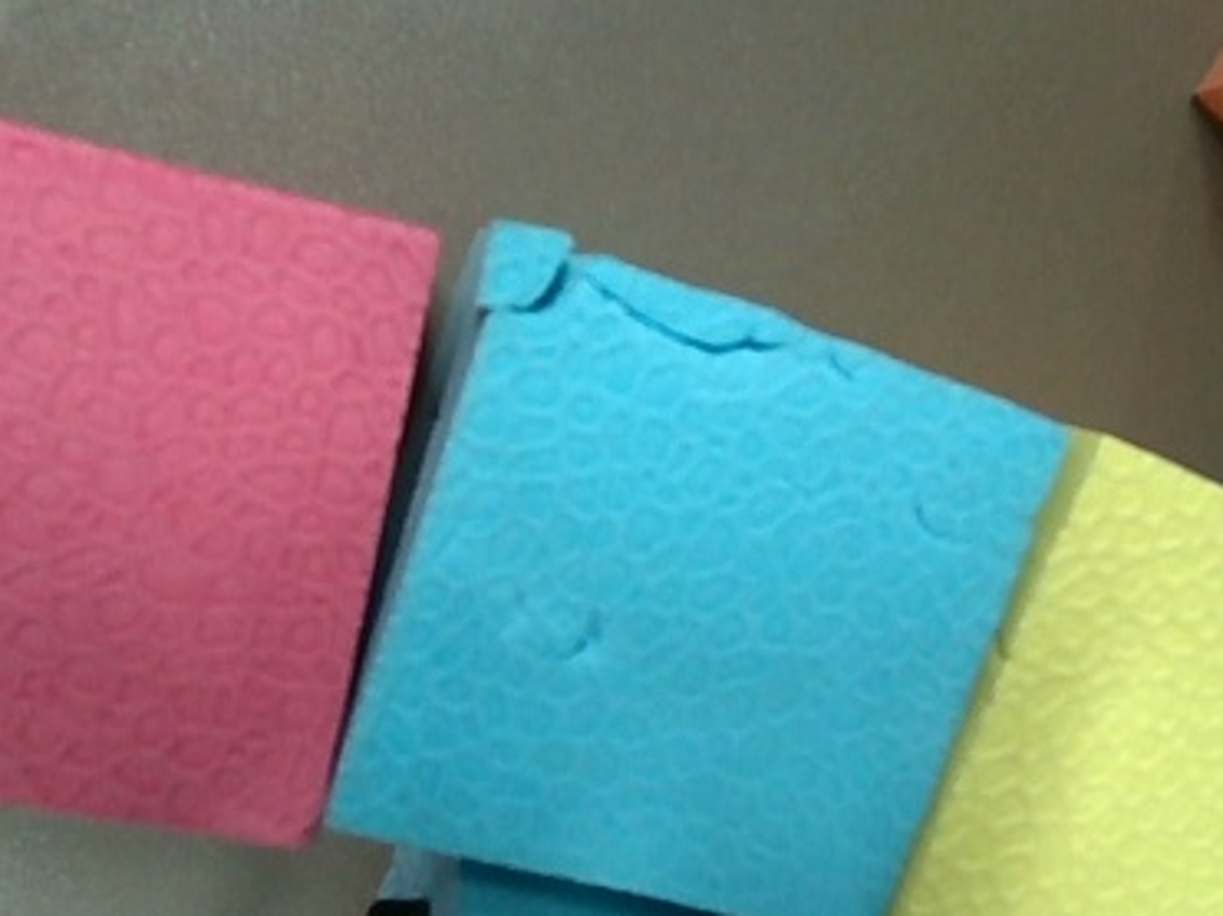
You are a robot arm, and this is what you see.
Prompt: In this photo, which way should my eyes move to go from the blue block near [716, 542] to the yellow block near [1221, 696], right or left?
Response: right

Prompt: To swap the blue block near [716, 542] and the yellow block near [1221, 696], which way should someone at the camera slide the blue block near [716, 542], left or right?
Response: right

